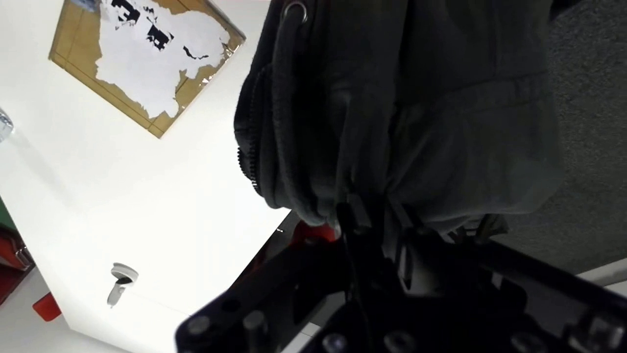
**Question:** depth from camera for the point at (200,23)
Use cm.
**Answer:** Depth: 44.4 centimeters.

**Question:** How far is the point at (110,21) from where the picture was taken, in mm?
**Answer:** The point at (110,21) sits about 475 millimeters away.

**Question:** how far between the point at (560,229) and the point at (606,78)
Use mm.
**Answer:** Best guess: 795 millimeters.

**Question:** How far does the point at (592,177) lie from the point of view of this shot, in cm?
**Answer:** Depth: 133.4 centimeters.

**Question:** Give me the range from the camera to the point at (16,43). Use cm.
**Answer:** I'd estimate 55.1 centimeters.

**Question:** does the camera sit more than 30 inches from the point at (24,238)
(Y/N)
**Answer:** Y

